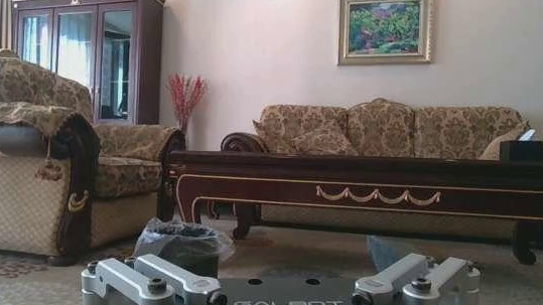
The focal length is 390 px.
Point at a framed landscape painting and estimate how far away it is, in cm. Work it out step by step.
Pixel: (386, 25)
Endpoints: (339, 28), (431, 26)
Span in the image = sqrt((431 - 339)^2 + (28 - 26)^2) = 92 px
True span: about 75.9 cm
Distance = focal length * true span / span in the image = 390 * 75.9 / 92 = 321.8 cm
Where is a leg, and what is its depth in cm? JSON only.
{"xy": [525, 232], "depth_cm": 190.7}
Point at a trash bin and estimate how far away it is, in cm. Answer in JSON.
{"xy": [195, 247], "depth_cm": 105.6}
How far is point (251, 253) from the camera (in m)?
1.987
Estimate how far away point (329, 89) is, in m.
3.520
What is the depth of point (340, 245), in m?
2.238
